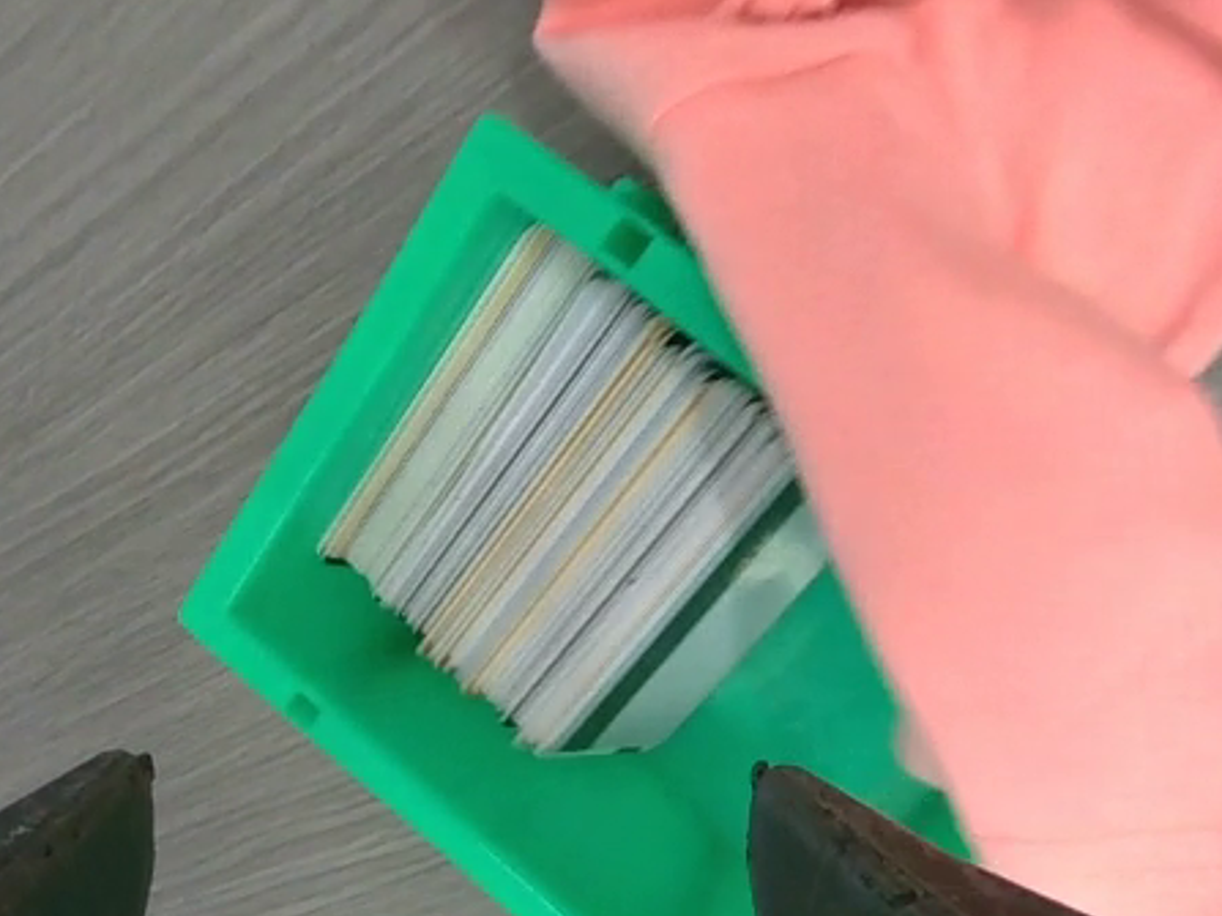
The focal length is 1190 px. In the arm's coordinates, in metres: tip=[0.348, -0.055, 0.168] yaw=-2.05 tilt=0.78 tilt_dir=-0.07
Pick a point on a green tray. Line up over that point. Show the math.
Green tray: pixel (591, 840)
Where the gripper would land: (637, 639)
Error right in the image ≈ -0.010 m
Error up in the image ≈ -0.044 m
Image right, in the arm's axes = (cos(yaw), sin(yaw)) = (cos(-2.05), sin(-2.05)) = (-0.461, -0.887)
Image up, in the arm's axes = (-sin(yaw), cos(yaw)) = (0.887, -0.461)
Move = error right × image right + error up × image up = -0.010 × (-0.461, -0.887) + (-0.044) × (0.887, -0.461) = (-0.034, 0.029) m
New position = tip + move = (0.348, -0.055) + (-0.034, 0.029) = (0.314, -0.026) m
Distance to move = √((-0.034)² + 0.029²) = 0.045 m
Lined up before the move (within 0.02 m)? 0.045 ≥ 0.02, so no
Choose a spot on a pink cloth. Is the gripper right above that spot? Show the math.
Pink cloth: pixel (1010, 165)
Where the gripper would land: (637, 639)
Error right in the image ≈ 0.064 m
Error up in the image ≈ 0.091 m
Image right, in the arm's axes = (cos(yaw), sin(yaw)) = (cos(-2.05), sin(-2.05)) = (-0.461, -0.887)
Image up, in the arm's axes = (-sin(yaw), cos(yaw)) = (0.887, -0.461)
Move = error right × image right + error up × image up = 0.064 × (-0.461, -0.887) + 0.091 × (0.887, -0.461) = (0.051, -0.099) m
New position = tip + move = (0.348, -0.055) + (0.051, -0.099) = (0.399, -0.154) m
Distance to move = √(0.051² + (-0.099)²) = 0.111 m
Lined up (within 0.02 m)? 0.111 ≥ 0.02, so no
